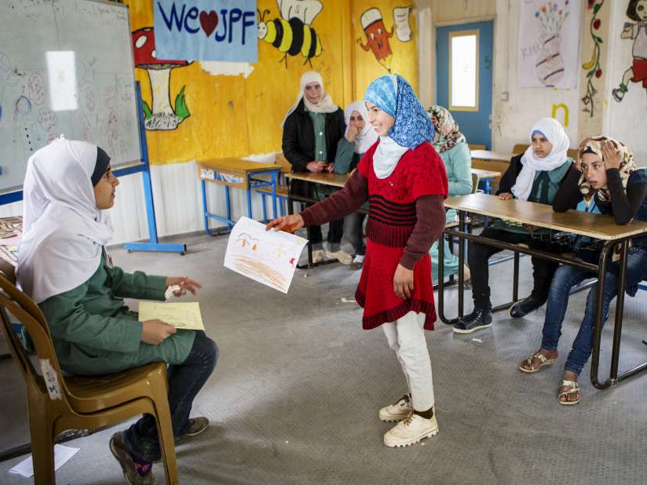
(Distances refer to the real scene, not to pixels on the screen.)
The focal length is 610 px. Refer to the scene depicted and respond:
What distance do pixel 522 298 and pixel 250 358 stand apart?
183 cm

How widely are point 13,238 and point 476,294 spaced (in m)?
2.50

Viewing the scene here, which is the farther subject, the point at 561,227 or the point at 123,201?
the point at 123,201

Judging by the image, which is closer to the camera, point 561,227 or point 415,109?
point 415,109

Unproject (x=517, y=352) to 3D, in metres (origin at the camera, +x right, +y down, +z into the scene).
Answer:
(0.98, 0.56, 3.09)

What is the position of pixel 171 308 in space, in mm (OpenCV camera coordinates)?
(-496, 216, 1988)

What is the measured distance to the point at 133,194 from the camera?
5.56 m

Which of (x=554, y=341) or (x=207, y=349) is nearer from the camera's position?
(x=207, y=349)

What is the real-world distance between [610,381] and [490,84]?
182 inches

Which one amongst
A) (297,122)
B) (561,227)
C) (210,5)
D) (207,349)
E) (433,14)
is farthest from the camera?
(433,14)

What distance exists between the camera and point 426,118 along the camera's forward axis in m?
2.11

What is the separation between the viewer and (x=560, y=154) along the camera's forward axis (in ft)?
10.6

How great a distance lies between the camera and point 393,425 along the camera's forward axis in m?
2.47

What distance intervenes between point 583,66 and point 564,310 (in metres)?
3.62

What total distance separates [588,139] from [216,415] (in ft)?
6.95

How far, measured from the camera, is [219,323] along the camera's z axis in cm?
363

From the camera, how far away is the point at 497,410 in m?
2.55

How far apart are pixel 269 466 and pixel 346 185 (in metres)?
1.09

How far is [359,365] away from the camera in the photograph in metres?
3.01

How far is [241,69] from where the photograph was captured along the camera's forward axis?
5967 mm

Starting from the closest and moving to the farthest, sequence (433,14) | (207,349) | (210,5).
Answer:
(207,349)
(210,5)
(433,14)

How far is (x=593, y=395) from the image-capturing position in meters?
2.64

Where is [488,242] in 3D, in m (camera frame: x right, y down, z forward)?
(0.84, 0.00, 3.12)
